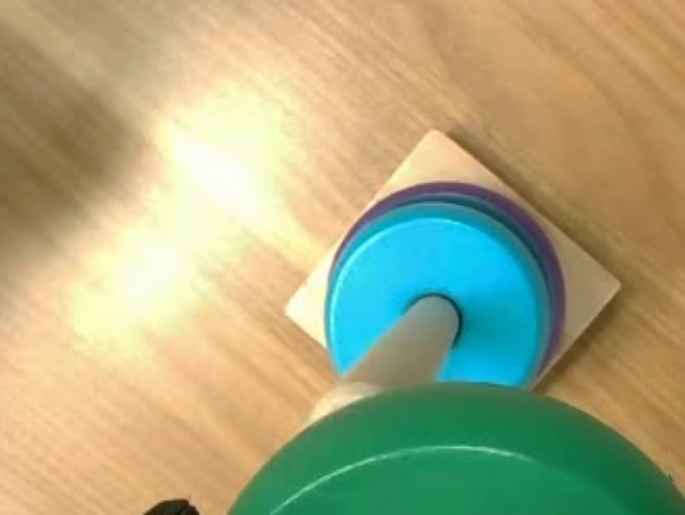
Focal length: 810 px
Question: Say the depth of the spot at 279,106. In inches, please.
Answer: Approx. 12 inches

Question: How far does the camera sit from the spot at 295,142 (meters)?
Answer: Approx. 0.30 meters

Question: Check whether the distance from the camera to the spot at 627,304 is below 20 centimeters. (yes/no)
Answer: No

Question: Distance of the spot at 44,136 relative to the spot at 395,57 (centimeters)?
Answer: Approx. 14 centimeters

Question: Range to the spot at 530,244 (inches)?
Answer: Approx. 9 inches

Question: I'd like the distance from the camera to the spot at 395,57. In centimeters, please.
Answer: Approx. 29 centimeters

